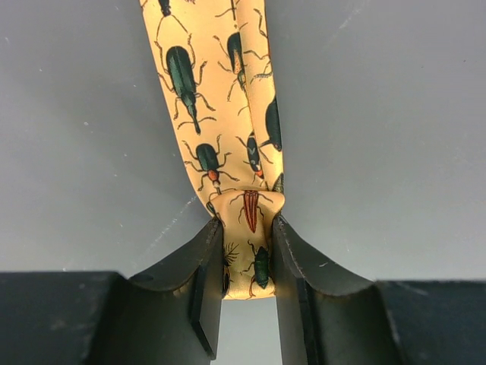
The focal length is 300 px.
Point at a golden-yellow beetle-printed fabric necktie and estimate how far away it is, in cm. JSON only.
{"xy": [208, 43], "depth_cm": 11.4}
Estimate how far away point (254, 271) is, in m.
0.142
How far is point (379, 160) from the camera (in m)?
0.141
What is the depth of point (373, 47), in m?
0.119
